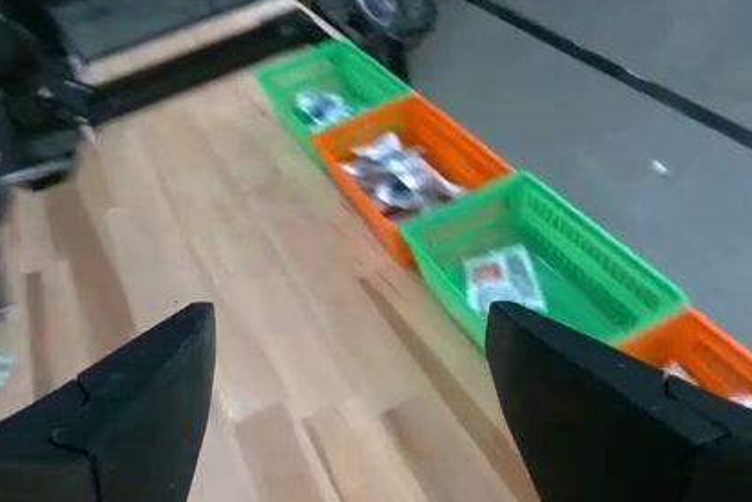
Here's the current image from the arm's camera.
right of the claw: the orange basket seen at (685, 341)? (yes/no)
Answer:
Yes.
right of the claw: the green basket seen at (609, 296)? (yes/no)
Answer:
Yes.
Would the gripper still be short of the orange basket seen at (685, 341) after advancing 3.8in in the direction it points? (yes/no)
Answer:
Yes.
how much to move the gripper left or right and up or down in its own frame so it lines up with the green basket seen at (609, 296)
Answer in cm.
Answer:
Move the gripper 19.7cm right and 13.1cm down.
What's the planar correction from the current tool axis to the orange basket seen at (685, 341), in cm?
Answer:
Move 21.3cm right and 13.0cm down.
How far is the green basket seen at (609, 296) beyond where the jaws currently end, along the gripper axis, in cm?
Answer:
The green basket seen at (609, 296): 25.9cm.
